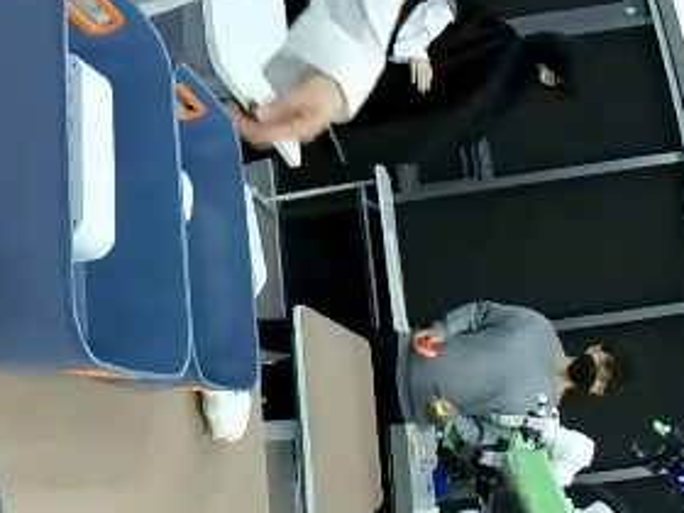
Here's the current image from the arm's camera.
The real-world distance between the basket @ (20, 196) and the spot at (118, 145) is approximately 0.21 m.
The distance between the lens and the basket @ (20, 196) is 0.49 m.
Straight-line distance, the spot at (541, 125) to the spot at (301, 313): 3.23 m.
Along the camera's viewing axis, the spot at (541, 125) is 5.07 m out.
